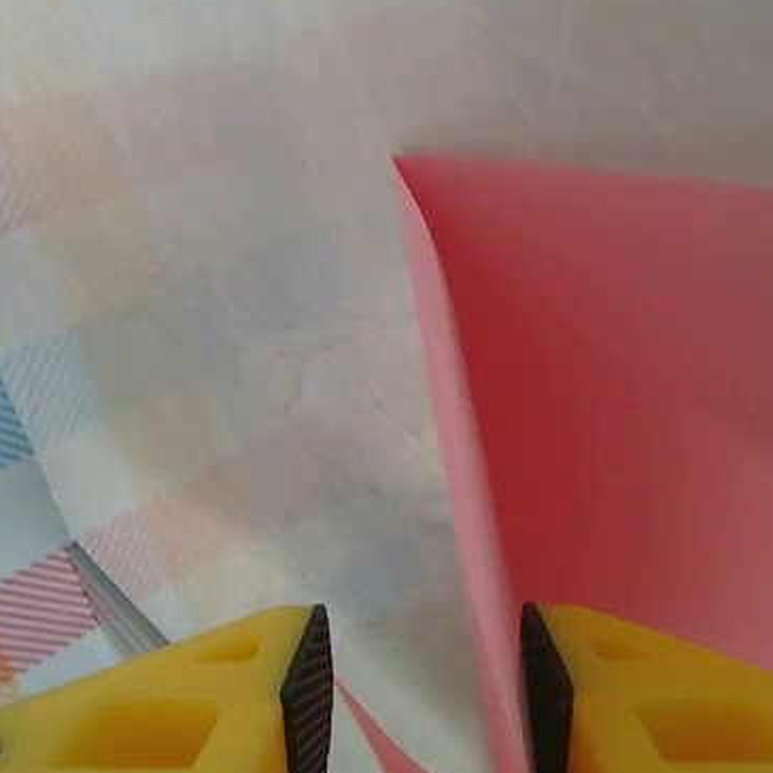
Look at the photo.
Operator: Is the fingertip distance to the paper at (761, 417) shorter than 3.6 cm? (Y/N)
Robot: N
